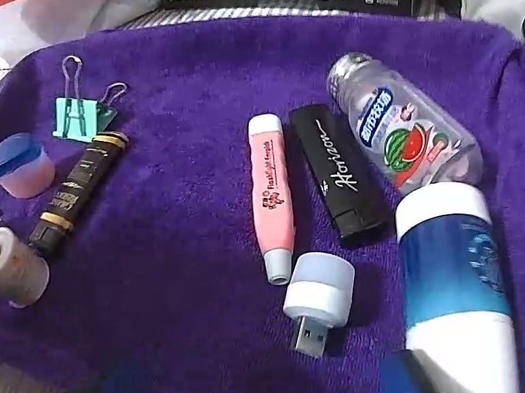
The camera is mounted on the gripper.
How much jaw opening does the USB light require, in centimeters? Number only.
2.3
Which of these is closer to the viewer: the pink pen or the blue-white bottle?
blue-white bottle
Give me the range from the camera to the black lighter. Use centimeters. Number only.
17.3
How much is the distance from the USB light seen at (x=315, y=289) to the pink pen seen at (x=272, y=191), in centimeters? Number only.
5.4
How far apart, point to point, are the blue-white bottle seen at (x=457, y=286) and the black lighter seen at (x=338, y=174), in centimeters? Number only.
7.6
